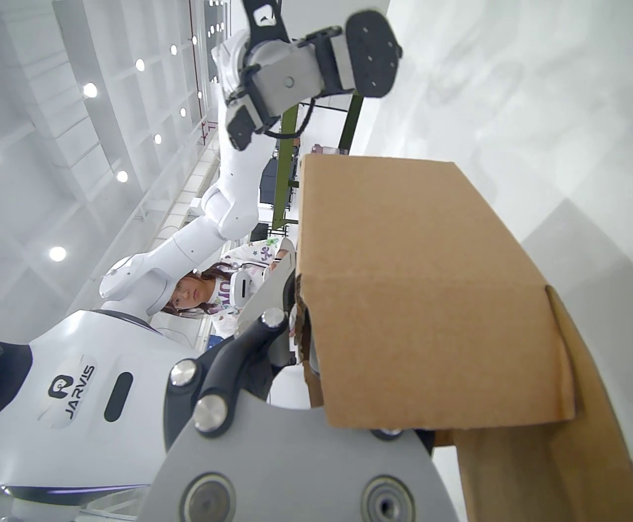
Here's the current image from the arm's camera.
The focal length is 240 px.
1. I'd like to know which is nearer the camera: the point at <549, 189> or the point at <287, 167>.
Should be the point at <549, 189>.
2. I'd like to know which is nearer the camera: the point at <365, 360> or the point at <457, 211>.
Should be the point at <365, 360>.
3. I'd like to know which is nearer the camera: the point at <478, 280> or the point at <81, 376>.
Should be the point at <478, 280>.
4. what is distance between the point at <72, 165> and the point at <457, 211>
About 218.7 inches, straight-line.
